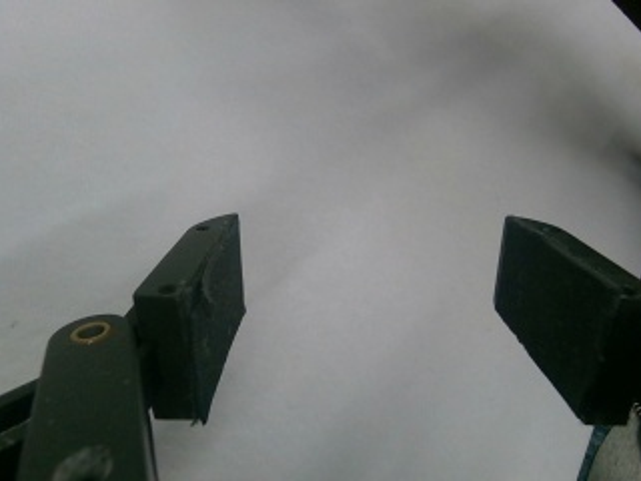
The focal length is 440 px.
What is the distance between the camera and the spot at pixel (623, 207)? 29.2 cm
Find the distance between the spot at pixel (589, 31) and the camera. 38.4 cm
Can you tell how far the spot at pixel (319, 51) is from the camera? 22.0 cm
